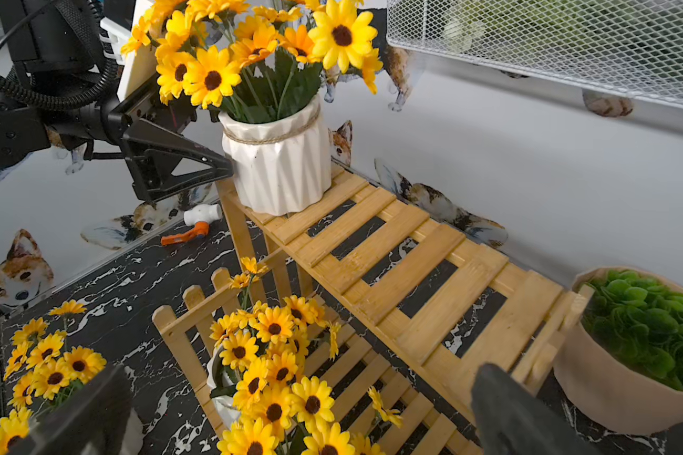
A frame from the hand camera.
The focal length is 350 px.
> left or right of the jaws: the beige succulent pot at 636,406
Right.
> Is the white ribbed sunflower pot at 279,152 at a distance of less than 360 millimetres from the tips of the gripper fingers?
Yes.
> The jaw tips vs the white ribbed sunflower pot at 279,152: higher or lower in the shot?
Lower.
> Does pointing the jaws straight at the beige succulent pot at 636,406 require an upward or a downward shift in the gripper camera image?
Down.
